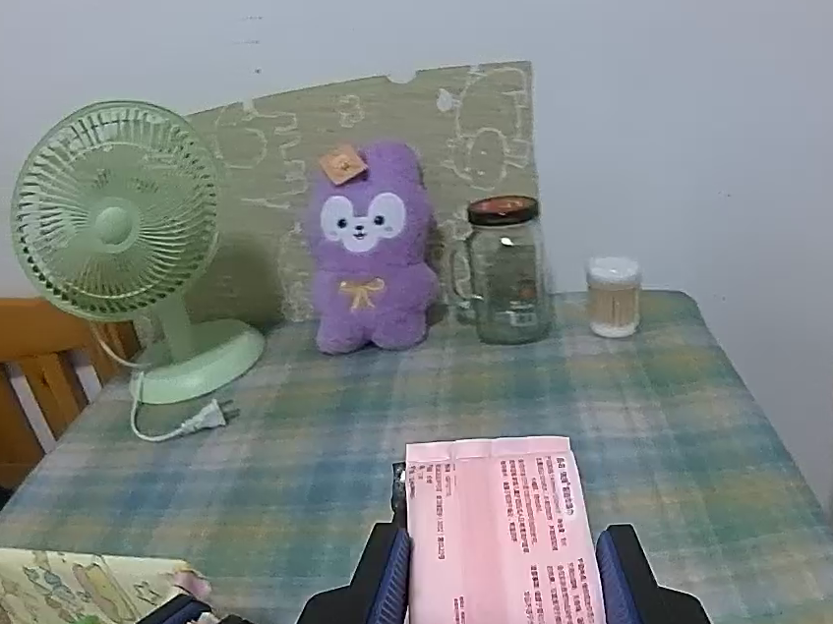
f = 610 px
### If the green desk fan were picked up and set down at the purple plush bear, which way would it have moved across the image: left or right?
right

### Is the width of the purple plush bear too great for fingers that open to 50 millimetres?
yep

